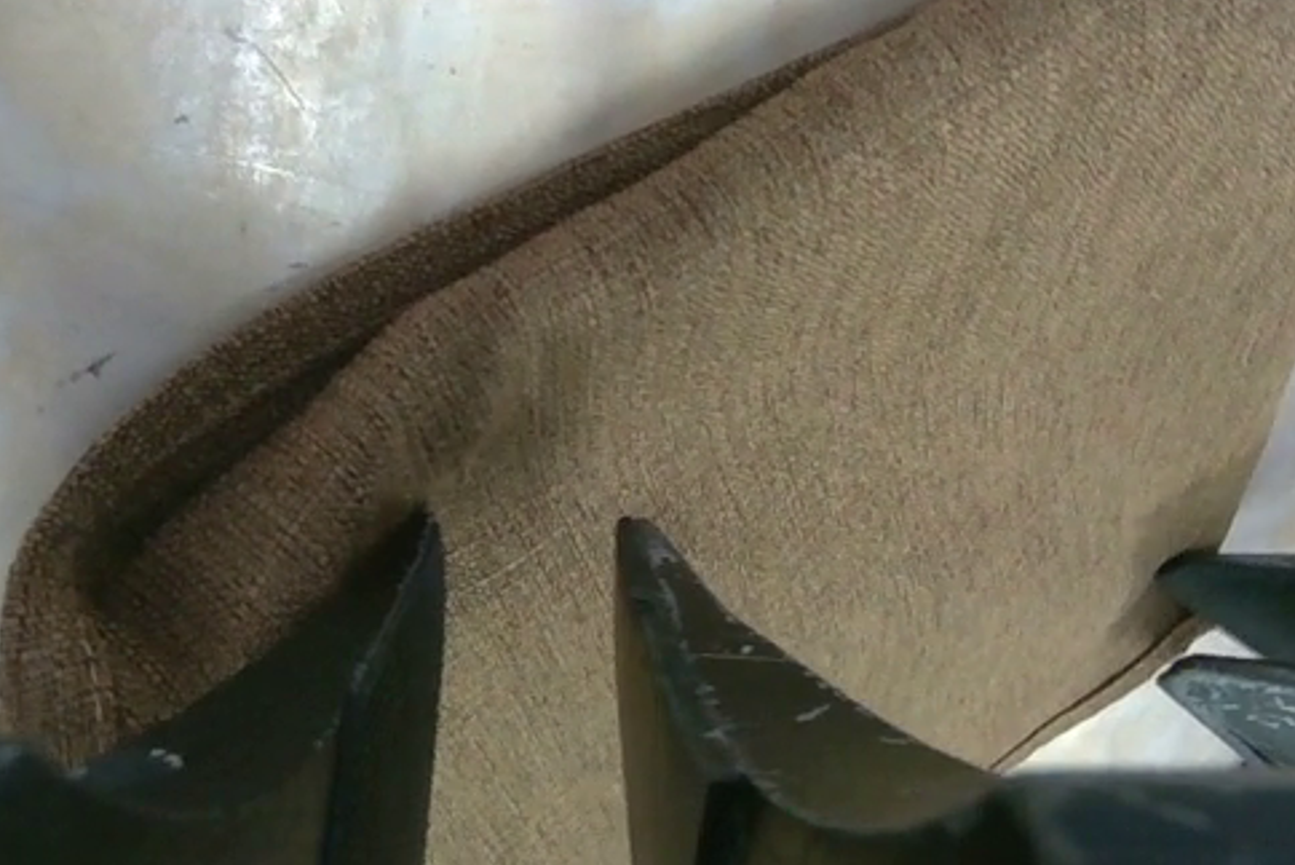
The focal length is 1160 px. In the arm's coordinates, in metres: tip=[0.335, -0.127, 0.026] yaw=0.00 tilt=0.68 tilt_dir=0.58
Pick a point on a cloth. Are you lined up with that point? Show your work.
Cloth: at (873, 330)
Going straight down, the gripper lands at: (515, 538)
Error right in the image ~ 0.061 m
Error up in the image ~ 0.015 m
Image right, in the arm's axes = (cos(yaw), sin(yaw)) = (cos(0.00), sin(0.00)) = (1.000, 0.000)
Image up, in the arm's axes = (-sin(yaw), cos(yaw)) = (0.000, 1.000)
Move = error right * image right + error up * image up = 0.061 * (1.000, 0.000) + 0.015 * (0.000, 1.000) = (0.061, 0.015) m
New position = tip + move = (0.335, -0.127) + (0.061, 0.015) = (0.396, -0.112) m
Length of the move = sqrt(0.061**2 + 0.015**2) = 0.063 m
Lined up (within 0.02 m)? 0.063 >= 0.02, so no
